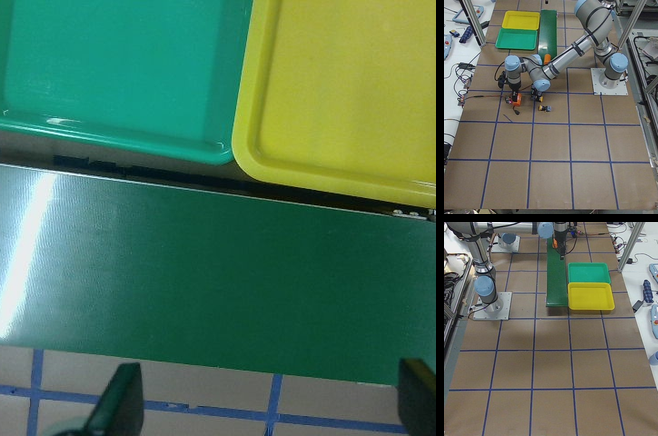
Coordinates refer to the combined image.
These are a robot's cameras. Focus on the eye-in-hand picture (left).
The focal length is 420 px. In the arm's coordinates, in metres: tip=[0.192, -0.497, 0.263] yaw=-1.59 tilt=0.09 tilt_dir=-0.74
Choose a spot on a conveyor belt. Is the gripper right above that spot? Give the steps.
Conveyor belt: at (217, 272)
Where the gripper would land: (237, 276)
Offset right in the picture ≈ -0.017 m
Offset up in the picture ≈ 0.004 m
Picture right, in the arm's axes = (cos(yaw), sin(yaw)) = (cos(-1.59), sin(-1.59)) = (-0.019, -1.000)
Picture up, in the arm's axes = (-sin(yaw), cos(yaw)) = (1.000, -0.019)
Move = offset right · picture right + offset up · picture up = -0.017 · (-0.019, -1.000) + 0.004 · (1.000, -0.019) = (0.004, 0.017) m
Goal = tip + move = (0.192, -0.497) + (0.004, 0.017) = (0.196, -0.480) m
Length of the move = √(0.004² + 0.017²) = 0.017 m
Lined up (within 0.02 m)? 0.017 < 0.02, so yes
